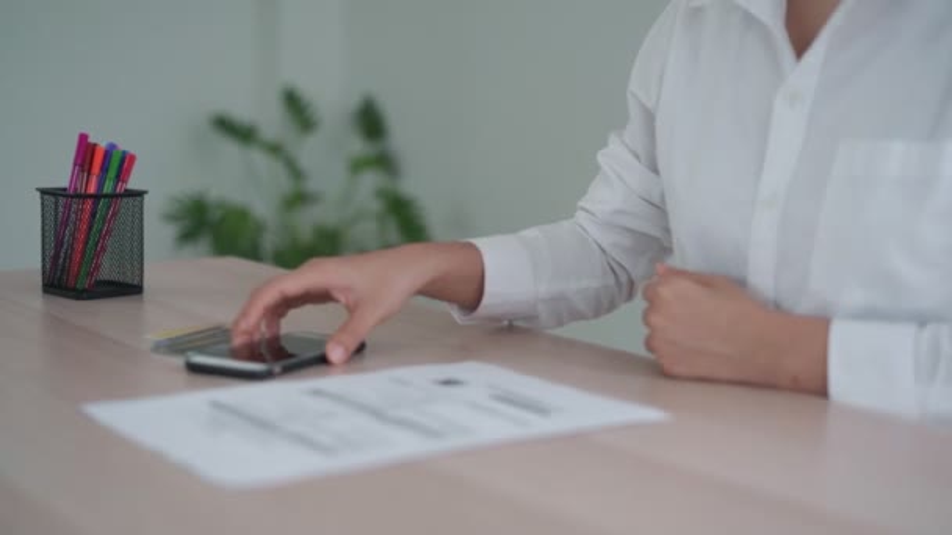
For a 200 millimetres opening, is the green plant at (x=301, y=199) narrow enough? No.
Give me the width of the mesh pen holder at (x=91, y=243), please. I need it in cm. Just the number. 8.6
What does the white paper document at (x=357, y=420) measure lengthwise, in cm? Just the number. 32.6
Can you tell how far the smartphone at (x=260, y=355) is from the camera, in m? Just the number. 1.182
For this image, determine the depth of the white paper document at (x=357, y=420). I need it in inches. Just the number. 40.9
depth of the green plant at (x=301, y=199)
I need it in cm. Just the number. 354.2
